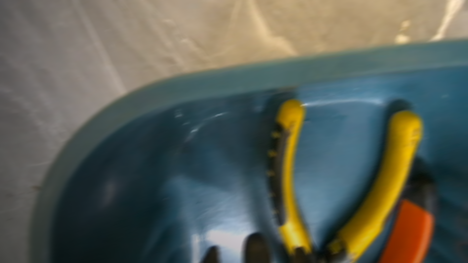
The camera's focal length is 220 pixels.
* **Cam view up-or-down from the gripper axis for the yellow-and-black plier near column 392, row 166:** up
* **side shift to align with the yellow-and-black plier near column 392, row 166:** right 7.1 cm
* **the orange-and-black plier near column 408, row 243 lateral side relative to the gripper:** right
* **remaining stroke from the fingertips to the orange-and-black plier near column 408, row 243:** 1.8 cm
